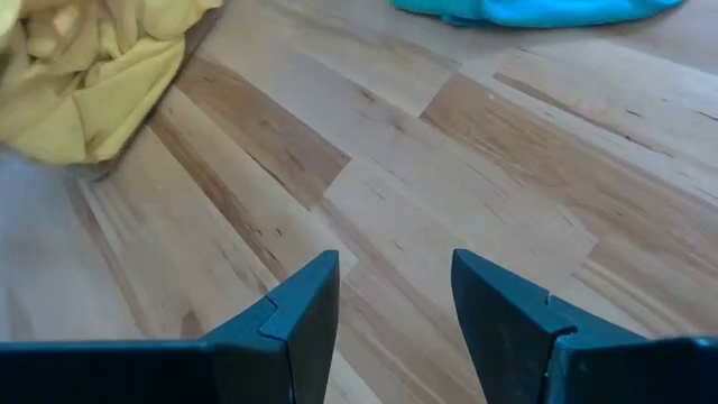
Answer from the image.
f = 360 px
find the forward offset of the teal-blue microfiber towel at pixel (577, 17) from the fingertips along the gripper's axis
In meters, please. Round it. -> 0.13 m
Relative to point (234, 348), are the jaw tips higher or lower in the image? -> higher
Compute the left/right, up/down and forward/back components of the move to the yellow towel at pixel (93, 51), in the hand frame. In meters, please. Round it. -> left 0.21 m, up 0.07 m, forward 0.19 m
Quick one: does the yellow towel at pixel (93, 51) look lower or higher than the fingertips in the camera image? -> higher
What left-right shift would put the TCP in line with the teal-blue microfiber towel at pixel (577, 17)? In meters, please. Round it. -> right 0.11 m
